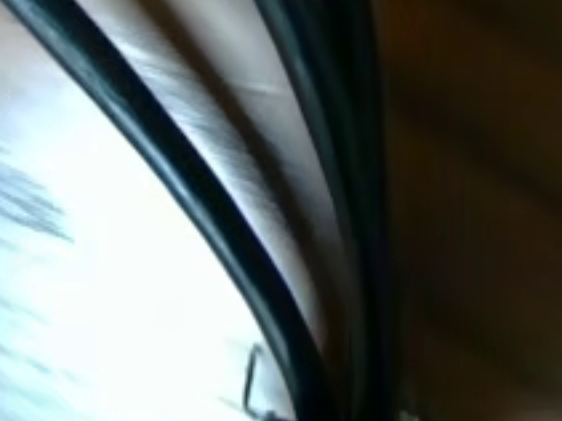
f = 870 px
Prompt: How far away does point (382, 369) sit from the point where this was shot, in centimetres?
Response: 9.1 centimetres

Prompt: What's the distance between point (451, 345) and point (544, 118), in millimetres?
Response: 27 millimetres

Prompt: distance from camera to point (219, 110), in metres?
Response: 0.086 metres

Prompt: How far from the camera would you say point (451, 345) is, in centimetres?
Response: 9.3 centimetres

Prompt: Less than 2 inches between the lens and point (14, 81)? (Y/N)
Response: N

